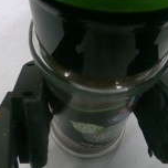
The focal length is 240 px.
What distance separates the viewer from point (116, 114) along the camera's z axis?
74 millimetres

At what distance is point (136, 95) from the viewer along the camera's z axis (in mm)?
69

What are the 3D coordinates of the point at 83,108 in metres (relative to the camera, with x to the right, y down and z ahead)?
(0.000, 0.007, 0.069)

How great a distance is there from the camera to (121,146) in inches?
5.19

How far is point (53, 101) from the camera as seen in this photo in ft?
0.257

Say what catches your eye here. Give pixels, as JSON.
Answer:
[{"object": "small glass jar", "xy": [94, 118]}]

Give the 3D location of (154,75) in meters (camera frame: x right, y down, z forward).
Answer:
(0.018, -0.002, 0.061)

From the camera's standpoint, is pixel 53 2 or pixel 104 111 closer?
pixel 53 2

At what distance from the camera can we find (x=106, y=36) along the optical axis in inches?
1.69

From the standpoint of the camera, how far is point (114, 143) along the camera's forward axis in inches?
4.56

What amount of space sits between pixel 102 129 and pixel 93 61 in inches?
1.50

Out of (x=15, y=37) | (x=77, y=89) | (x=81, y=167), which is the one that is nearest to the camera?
(x=77, y=89)

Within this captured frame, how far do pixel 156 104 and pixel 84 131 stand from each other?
0.087ft

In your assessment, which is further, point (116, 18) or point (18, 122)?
point (18, 122)

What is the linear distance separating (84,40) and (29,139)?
0.116 feet

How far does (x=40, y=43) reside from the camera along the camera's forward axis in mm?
59

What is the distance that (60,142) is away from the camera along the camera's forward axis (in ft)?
0.380

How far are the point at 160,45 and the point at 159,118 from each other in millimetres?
31
